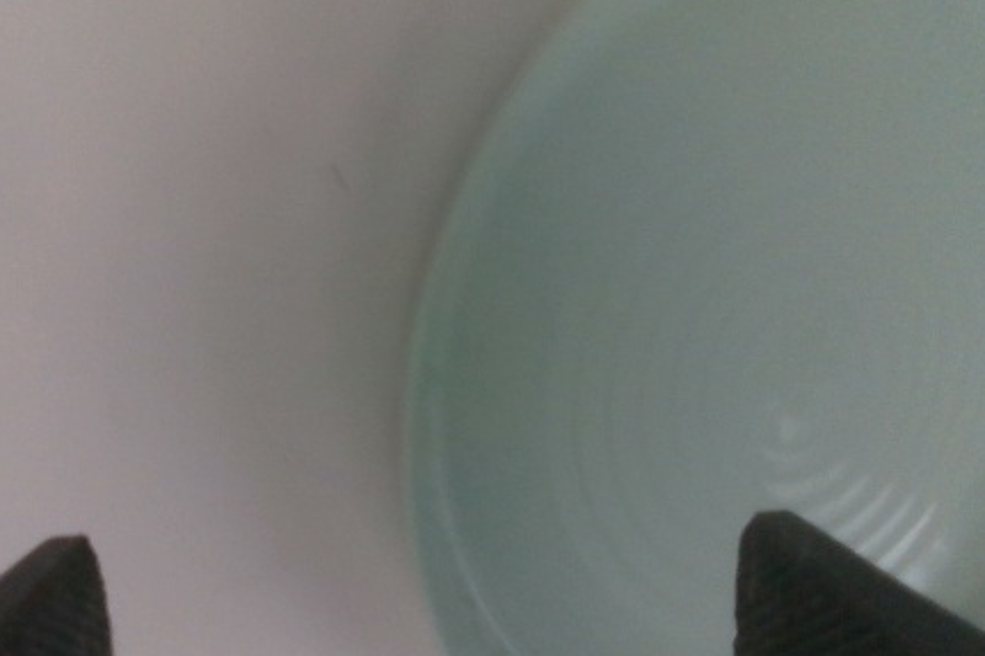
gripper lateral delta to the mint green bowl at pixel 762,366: Right by 0.068 m.
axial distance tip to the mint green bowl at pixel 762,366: 0.088 m.
